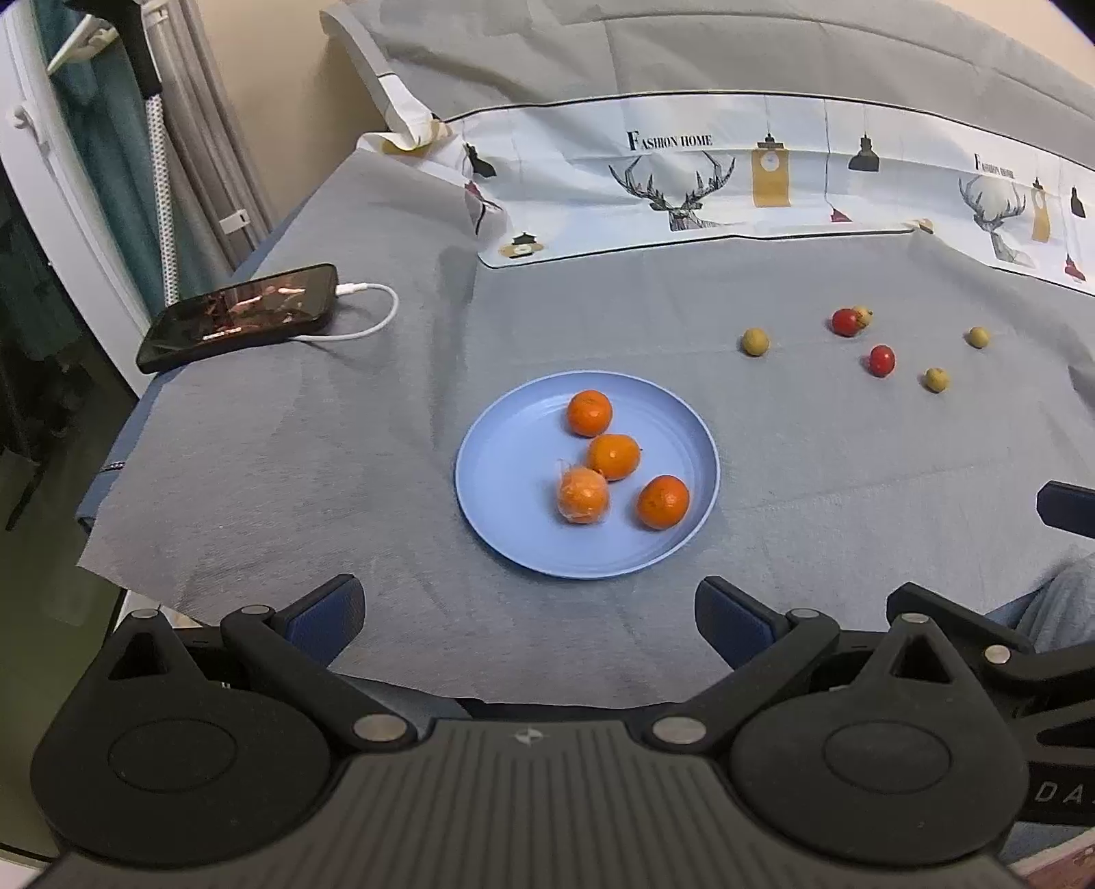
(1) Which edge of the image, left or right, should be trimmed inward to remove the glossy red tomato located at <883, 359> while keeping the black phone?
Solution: right
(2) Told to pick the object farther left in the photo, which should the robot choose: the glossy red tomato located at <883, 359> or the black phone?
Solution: the black phone
